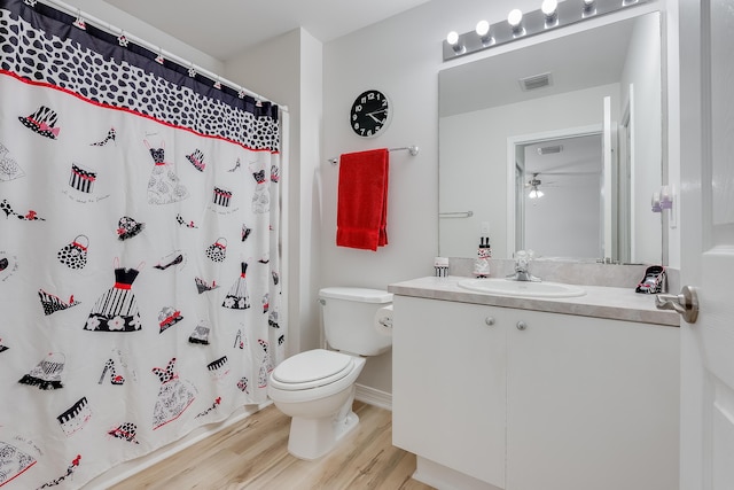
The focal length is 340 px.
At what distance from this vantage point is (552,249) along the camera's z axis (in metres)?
1.64

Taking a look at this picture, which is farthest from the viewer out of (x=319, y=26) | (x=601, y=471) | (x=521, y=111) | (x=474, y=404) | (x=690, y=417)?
(x=319, y=26)

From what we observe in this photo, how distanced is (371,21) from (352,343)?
6.47 feet

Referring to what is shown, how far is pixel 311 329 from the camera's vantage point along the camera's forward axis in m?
2.32

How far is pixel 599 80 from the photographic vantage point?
1528 millimetres

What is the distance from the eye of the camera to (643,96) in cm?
143

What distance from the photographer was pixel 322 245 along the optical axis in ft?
7.87

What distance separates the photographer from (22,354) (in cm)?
122

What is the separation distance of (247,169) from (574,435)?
77.2 inches

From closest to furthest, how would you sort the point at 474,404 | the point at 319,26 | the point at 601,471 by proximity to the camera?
the point at 601,471, the point at 474,404, the point at 319,26

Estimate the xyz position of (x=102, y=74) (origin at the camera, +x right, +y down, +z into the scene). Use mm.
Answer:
(-1087, -703, 1415)

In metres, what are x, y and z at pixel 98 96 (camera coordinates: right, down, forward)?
(-1.10, -0.60, 1.40)

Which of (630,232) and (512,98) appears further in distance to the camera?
(512,98)

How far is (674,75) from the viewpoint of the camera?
1294mm

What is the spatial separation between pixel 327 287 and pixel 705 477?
200 centimetres

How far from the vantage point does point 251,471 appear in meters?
1.56

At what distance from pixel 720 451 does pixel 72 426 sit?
73.9 inches

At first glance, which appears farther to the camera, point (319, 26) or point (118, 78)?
point (319, 26)

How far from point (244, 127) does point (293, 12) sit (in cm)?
77

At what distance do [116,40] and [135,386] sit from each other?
4.89ft

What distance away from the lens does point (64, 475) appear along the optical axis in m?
1.31

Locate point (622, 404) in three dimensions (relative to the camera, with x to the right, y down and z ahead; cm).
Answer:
(78, 48, 105)

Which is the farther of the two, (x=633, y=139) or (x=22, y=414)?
(x=633, y=139)
